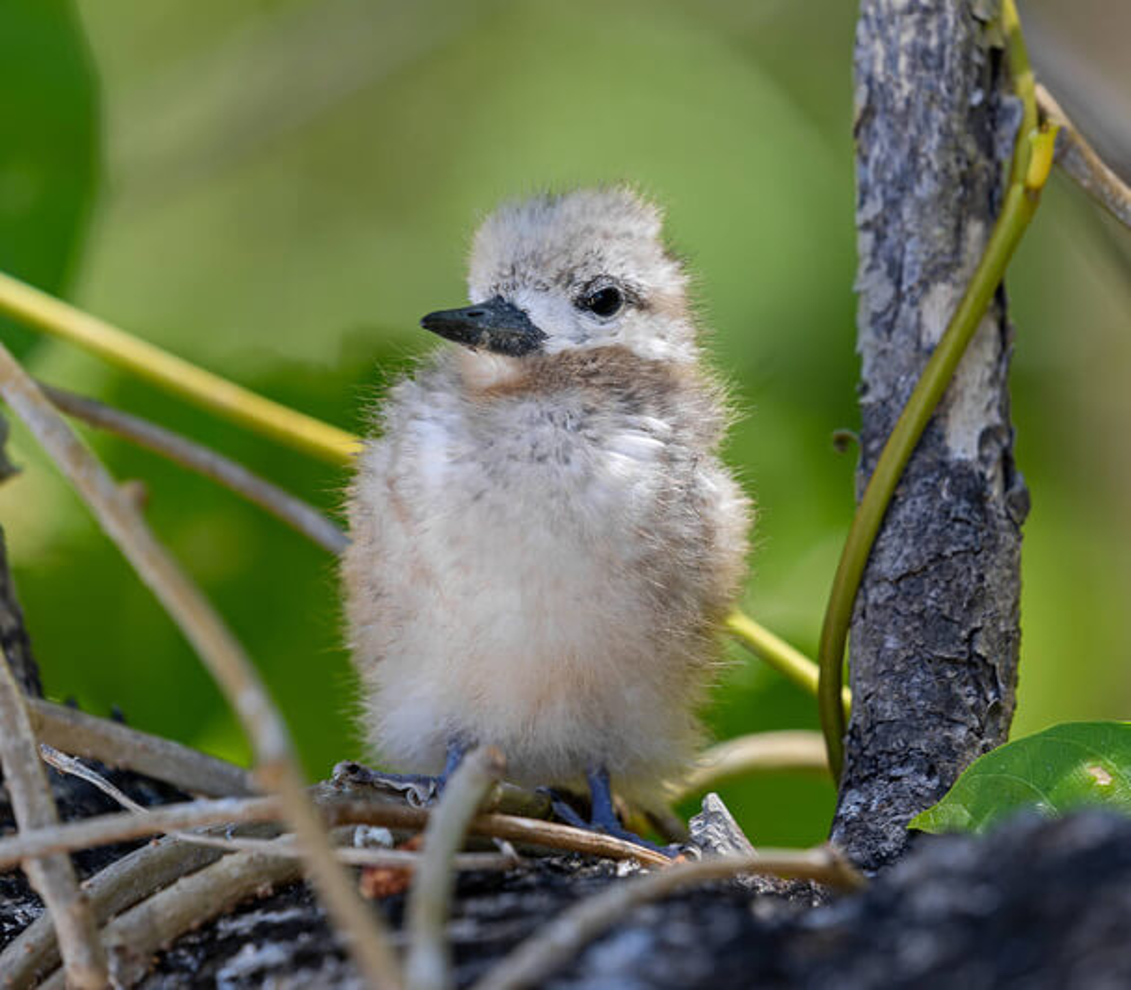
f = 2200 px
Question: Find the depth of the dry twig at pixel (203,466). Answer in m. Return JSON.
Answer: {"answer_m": 0.492}

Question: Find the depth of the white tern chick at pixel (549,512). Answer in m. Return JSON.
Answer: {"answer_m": 0.405}

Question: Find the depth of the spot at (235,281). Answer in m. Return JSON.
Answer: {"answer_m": 0.619}

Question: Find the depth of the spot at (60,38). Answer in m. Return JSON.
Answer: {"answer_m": 0.538}

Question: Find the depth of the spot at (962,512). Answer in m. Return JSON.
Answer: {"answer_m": 0.422}

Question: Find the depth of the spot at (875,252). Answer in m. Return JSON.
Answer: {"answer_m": 0.444}

